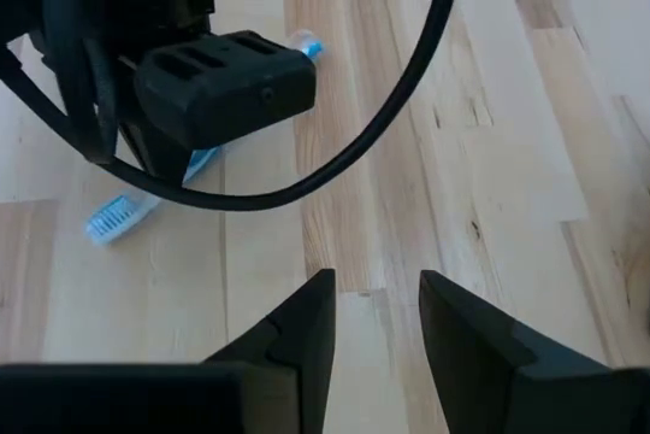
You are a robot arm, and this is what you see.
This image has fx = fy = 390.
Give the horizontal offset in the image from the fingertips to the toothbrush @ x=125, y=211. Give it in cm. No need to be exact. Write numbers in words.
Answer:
thirteen centimetres to the left
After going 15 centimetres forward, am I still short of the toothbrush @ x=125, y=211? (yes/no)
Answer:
no
